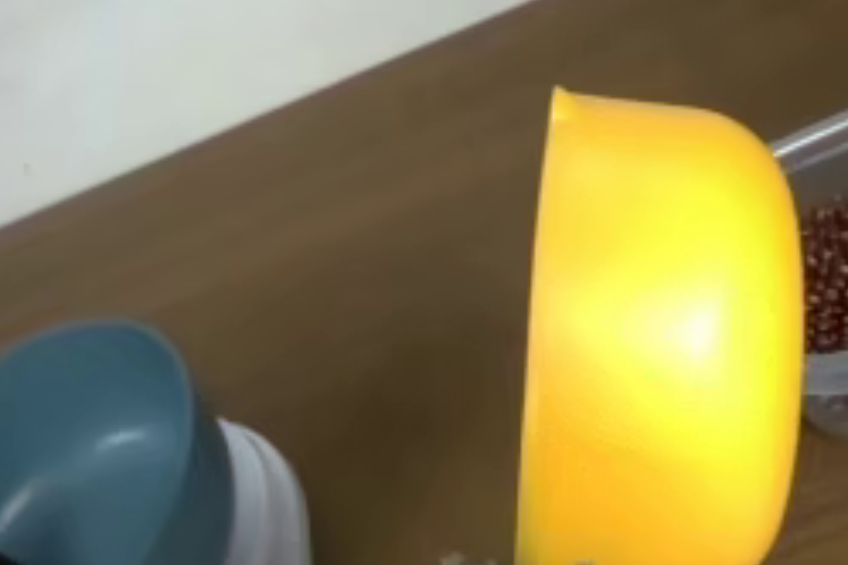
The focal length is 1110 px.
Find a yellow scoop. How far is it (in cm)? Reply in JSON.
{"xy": [665, 348], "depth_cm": 10.8}
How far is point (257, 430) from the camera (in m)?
0.55
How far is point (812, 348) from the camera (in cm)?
41.6
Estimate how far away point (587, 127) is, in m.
0.12
